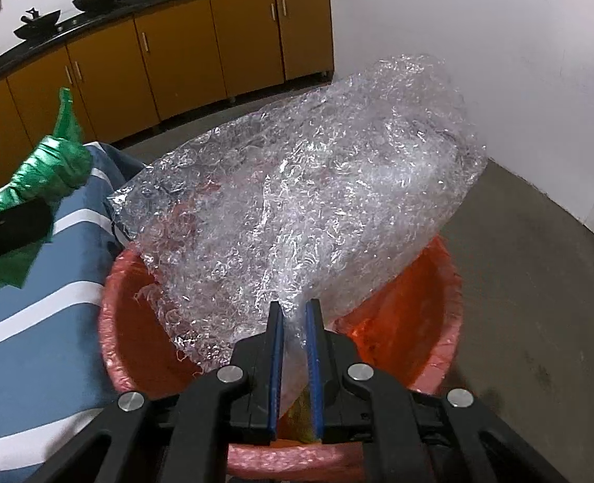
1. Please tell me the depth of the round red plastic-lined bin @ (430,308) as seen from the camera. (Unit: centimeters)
23.0 centimeters
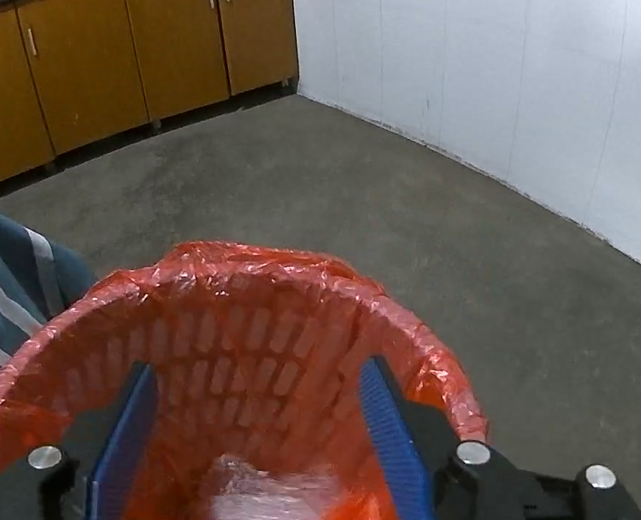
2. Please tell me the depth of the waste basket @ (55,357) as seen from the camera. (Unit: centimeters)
25.0 centimeters
